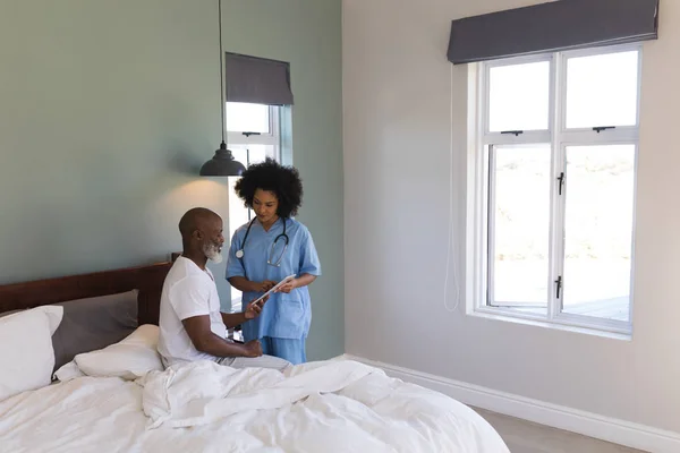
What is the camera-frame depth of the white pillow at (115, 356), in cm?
253.9
